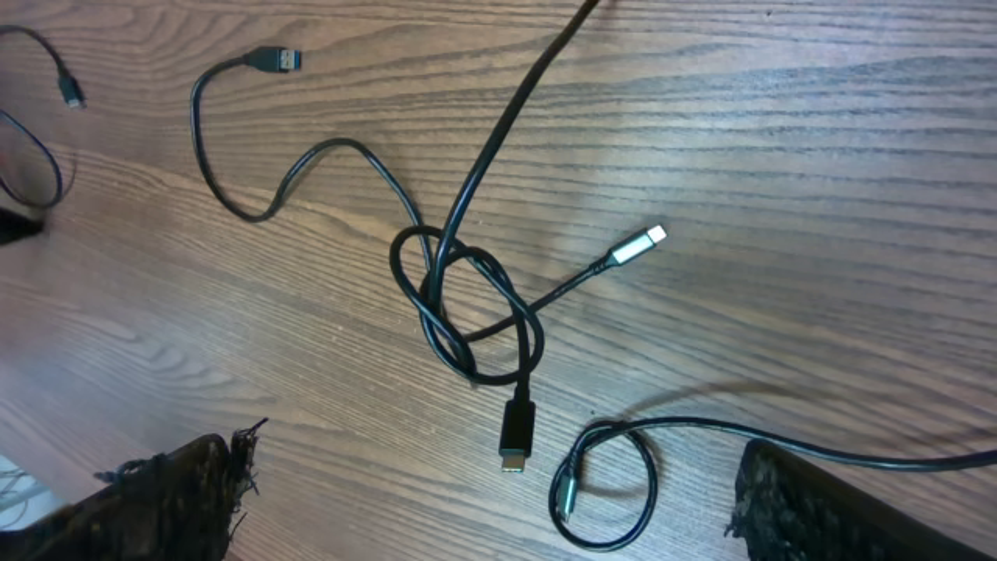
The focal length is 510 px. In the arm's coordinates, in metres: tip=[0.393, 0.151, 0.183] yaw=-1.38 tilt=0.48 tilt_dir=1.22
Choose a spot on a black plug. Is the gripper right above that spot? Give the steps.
Black plug: pixel (271, 59)
Spot straight below the gripper: (643, 283)
Error right in the picture ~ -0.251 m
Error up in the picture ~ 0.133 m
Picture right, in the arm's axes = (cos(yaw), sin(yaw)) = (cos(-1.38), sin(-1.38)) = (0.190, -0.982)
Picture up, in the arm's axes = (-sin(yaw), cos(yaw)) = (0.982, 0.190)
Move = error right * picture right + error up * picture up = -0.251 * (0.190, -0.982) + 0.133 * (0.982, 0.190) = (0.083, 0.272) m
Goal = tip + move = (0.393, 0.151) + (0.083, 0.272) = (0.476, 0.423) m
Distance to move = sqrt(0.083**2 + 0.272**2) = 0.284 m
Lined up (within 0.02 m)? 0.284 >= 0.02, so no
